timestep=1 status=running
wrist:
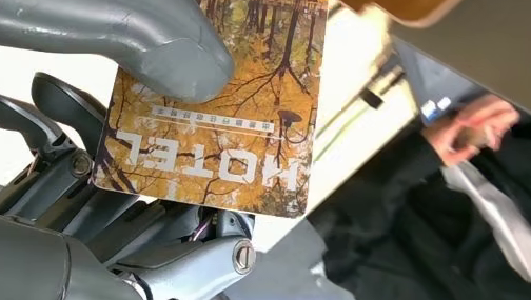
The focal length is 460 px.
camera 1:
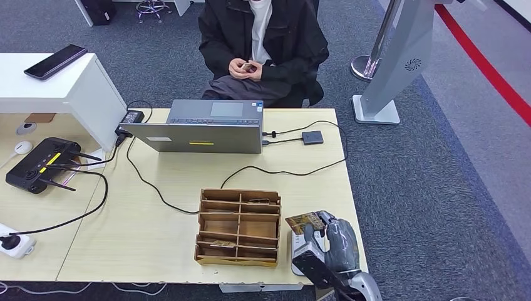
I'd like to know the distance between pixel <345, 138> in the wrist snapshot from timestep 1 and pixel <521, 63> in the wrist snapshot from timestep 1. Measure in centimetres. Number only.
22.9

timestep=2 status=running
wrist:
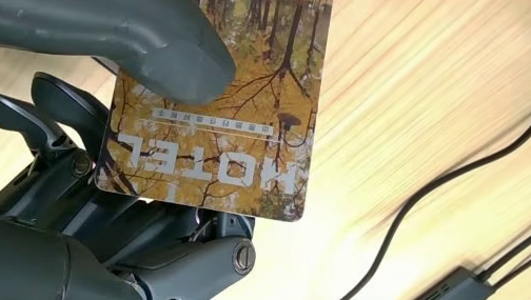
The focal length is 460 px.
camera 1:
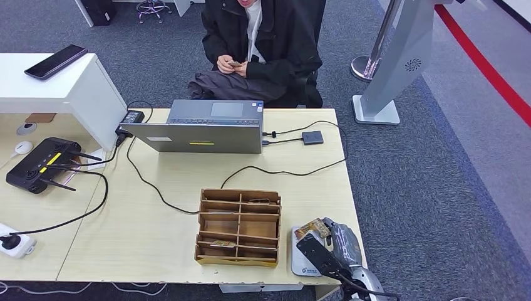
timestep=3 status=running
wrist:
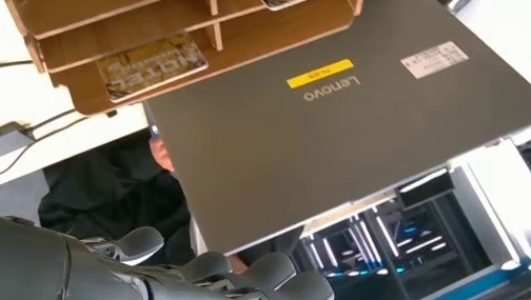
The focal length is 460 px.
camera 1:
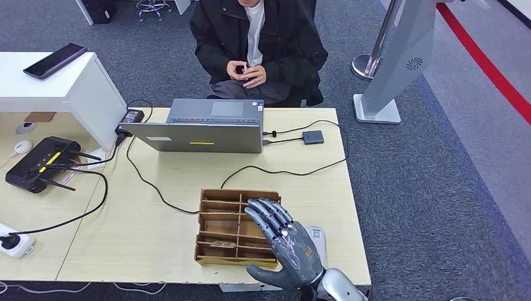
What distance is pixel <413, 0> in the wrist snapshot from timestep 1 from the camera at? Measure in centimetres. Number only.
18.7

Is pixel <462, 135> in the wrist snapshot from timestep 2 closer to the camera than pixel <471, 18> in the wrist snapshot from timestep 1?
yes

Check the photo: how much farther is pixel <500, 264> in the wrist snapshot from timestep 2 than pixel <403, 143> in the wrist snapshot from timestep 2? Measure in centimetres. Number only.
12.3

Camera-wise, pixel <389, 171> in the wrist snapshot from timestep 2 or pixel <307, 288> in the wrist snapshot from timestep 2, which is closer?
pixel <389, 171> in the wrist snapshot from timestep 2

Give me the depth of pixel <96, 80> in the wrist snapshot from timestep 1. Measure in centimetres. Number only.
28.5

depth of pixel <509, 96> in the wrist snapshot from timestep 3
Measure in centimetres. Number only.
44.9

